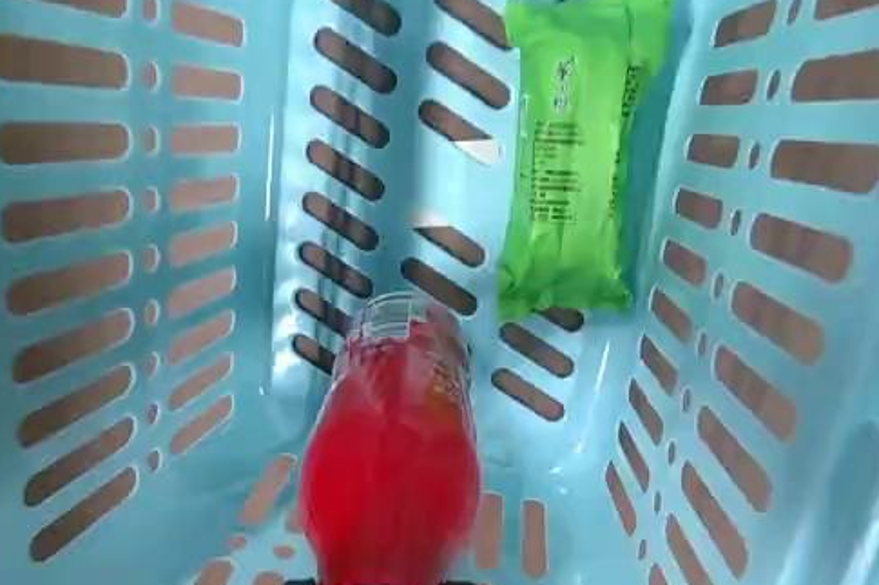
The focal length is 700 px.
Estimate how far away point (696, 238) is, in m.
0.238
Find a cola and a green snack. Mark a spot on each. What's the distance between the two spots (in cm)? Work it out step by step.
Cola: at (385, 457), depth: about 16.4 cm
Green snack: at (586, 147), depth: about 25.0 cm
Gap in the image plane: about 12.0 cm
Depth gap = 25.0 - 16.4 = 8.6 cm
Straight-line distance = sqrt(gap in the image plane^2 + depth gap^2) = sqrt(12.0^2 + 8.6^2) = 14.8 cm
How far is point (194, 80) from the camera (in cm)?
24.0
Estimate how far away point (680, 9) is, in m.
0.261
